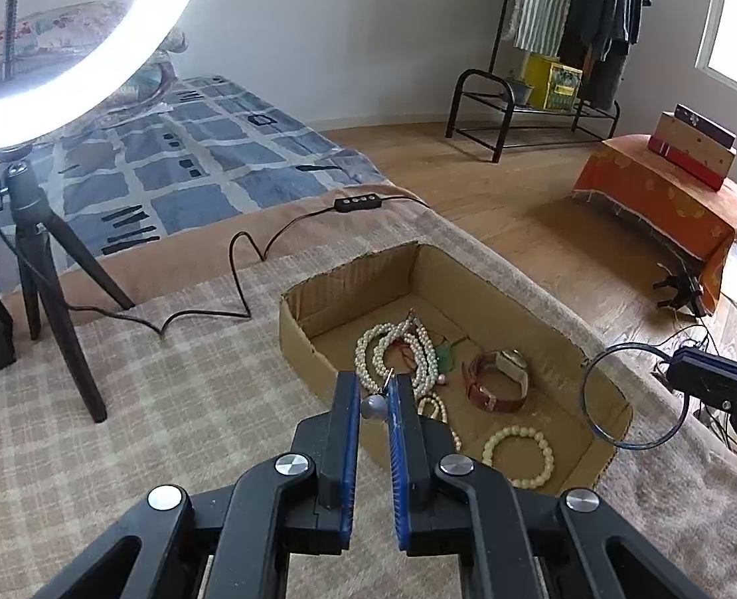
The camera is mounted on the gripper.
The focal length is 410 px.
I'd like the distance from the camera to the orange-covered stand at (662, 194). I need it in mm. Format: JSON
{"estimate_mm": 1224}

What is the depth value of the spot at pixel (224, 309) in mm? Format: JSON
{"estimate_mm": 380}

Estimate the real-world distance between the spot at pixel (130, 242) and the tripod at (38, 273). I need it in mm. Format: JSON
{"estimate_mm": 258}

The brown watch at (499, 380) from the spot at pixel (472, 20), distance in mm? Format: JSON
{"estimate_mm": 2135}

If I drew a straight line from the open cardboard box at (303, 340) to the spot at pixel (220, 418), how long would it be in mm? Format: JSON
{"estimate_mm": 95}

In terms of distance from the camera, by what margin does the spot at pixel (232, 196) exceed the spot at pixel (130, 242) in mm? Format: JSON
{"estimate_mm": 110}

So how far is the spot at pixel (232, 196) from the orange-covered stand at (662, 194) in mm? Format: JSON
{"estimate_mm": 1488}

